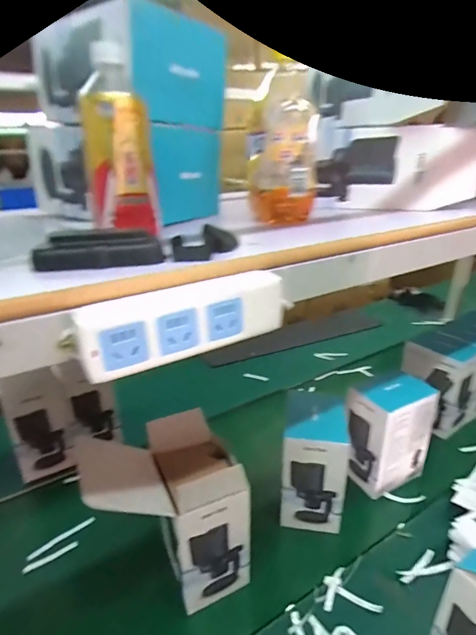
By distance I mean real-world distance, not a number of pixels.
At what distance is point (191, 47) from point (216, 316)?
32.9cm

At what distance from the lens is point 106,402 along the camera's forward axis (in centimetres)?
95.2

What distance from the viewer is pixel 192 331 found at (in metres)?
0.297

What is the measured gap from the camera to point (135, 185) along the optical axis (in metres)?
0.384

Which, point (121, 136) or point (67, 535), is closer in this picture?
point (121, 136)

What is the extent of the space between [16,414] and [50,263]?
2.158ft

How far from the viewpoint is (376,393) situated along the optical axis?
789 millimetres

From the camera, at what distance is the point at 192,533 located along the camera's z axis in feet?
1.837

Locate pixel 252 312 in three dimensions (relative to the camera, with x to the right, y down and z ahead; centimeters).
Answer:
(1.3, -0.4, 32.3)

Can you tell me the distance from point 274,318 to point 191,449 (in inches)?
16.41

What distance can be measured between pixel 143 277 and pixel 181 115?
250mm

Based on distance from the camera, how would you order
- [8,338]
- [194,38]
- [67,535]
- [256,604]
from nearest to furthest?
[8,338] < [194,38] < [67,535] < [256,604]

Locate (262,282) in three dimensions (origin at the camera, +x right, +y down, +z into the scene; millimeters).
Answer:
(21, -30, 320)

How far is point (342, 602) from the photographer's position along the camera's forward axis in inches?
24.94

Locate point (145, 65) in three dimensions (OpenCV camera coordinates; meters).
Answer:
(-0.093, -0.252, 0.377)

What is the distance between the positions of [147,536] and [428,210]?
848 millimetres

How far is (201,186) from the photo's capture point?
19.99 inches

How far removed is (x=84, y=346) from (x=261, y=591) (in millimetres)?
936

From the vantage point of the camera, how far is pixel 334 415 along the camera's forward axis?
0.732m

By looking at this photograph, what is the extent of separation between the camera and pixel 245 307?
1.040 feet

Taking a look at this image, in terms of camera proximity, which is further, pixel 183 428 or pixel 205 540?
pixel 183 428

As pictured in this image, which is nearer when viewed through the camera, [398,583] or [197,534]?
[197,534]

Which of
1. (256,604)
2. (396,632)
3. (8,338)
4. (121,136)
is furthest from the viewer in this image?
(256,604)
